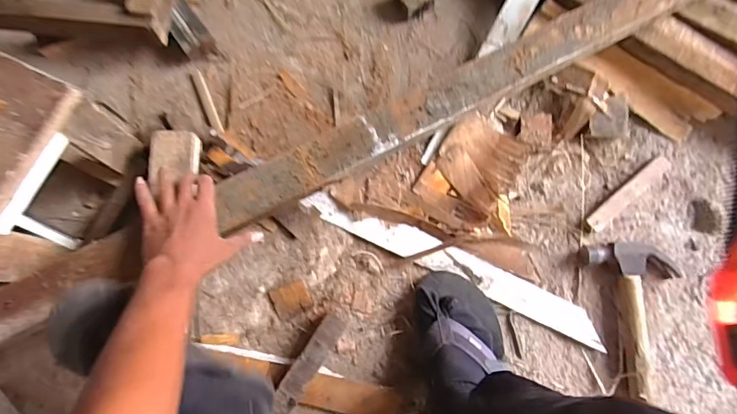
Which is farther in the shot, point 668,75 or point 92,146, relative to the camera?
point 668,75

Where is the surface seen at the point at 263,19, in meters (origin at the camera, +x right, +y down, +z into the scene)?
(-0.173, -0.309, 0.760)

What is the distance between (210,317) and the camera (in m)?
0.66

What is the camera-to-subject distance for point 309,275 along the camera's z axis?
682 mm

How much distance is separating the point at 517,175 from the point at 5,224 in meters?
0.68

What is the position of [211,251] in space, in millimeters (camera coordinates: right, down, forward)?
(-181, 50, 538)

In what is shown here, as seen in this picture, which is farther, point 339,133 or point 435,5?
point 435,5

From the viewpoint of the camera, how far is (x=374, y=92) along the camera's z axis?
73.9 cm

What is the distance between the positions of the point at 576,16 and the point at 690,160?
309 mm

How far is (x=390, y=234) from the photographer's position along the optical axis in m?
0.71

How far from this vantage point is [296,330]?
68.5 centimetres

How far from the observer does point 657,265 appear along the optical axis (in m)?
0.71

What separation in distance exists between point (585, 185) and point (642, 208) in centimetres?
9.0

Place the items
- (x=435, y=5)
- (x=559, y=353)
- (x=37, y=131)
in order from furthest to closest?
1. (x=435, y=5)
2. (x=559, y=353)
3. (x=37, y=131)

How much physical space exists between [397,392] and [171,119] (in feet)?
1.67

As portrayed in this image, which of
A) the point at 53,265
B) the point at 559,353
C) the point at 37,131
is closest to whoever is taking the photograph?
the point at 37,131

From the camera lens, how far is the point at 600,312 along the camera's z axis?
70.8 centimetres

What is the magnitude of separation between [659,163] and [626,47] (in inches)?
7.36

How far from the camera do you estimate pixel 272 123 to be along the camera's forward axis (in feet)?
2.36

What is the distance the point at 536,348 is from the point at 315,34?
1.909ft

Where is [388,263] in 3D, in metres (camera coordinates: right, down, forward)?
(0.028, 0.083, 0.709)

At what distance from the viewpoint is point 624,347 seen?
691 mm

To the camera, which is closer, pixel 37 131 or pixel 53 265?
pixel 37 131
